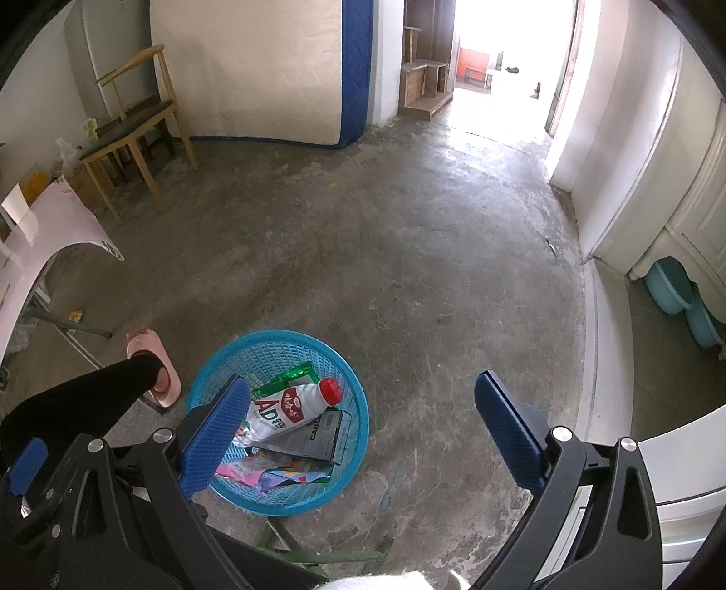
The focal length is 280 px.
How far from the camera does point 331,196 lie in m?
0.881

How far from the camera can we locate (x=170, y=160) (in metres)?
1.197

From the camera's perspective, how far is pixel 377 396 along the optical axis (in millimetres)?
530

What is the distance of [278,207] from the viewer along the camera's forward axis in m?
0.857

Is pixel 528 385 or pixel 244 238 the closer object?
pixel 528 385

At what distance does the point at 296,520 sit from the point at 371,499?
0.150m

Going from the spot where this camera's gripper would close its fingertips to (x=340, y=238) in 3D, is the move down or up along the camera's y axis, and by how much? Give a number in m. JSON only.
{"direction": "up", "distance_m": 0.210}

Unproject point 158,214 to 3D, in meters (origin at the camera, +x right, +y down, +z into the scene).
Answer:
(-0.834, -0.356, 0.906)

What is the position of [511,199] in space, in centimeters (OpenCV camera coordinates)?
(56.9, -37.6, 88.7)

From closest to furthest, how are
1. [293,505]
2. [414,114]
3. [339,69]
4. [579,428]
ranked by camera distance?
[293,505]
[579,428]
[339,69]
[414,114]

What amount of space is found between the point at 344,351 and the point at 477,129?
1.451 meters

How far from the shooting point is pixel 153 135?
46.72 inches

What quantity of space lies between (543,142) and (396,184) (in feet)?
4.121

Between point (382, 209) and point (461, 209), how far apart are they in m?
0.263

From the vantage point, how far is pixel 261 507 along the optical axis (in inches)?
9.90

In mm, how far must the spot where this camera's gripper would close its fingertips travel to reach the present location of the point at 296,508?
245

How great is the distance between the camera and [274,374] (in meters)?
0.444

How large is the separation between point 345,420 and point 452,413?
0.258m

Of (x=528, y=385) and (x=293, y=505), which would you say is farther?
(x=528, y=385)

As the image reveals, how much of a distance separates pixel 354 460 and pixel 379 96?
4.528ft

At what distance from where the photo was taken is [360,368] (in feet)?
1.850

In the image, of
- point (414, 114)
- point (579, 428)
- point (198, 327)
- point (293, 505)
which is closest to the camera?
point (293, 505)

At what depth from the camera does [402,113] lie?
4.309ft

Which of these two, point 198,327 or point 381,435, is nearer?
point 381,435

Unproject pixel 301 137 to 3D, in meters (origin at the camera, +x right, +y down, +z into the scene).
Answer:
(-0.252, -0.720, 1.071)

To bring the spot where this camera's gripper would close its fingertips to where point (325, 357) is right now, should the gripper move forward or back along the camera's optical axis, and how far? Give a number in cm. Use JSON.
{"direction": "forward", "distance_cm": 23.6}

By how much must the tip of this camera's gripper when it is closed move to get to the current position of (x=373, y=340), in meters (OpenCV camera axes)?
(0.030, 0.050, 0.470)
